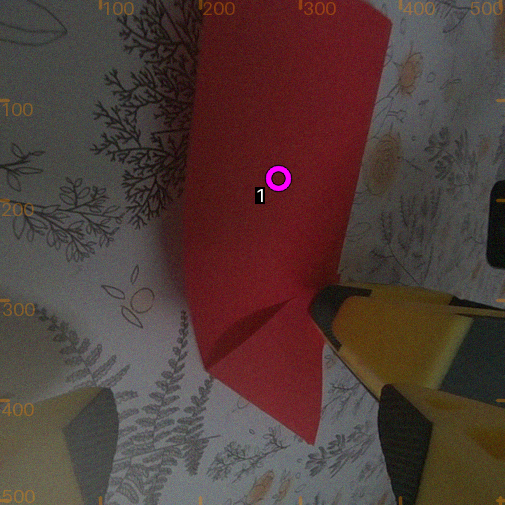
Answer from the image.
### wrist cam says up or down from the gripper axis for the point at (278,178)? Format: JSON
{"value": "up"}

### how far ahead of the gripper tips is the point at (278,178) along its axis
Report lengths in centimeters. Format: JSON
{"value_cm": 4.9}

